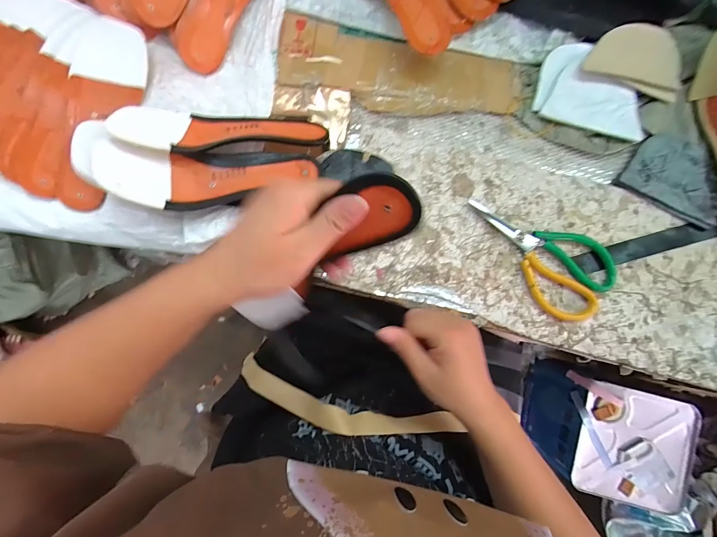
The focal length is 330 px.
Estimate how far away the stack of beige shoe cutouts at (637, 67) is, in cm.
43.1
